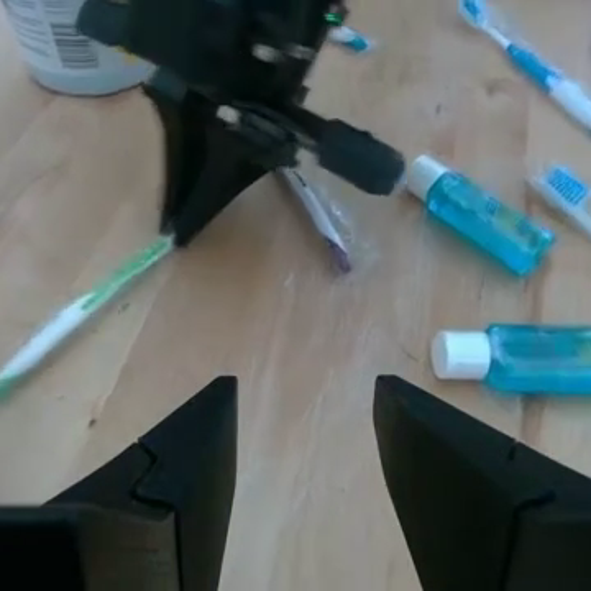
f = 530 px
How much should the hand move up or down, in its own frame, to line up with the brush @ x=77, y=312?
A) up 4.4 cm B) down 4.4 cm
B
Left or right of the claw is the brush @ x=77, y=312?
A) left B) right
A
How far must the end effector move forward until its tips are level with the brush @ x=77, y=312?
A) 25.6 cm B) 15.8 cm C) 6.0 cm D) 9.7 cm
B
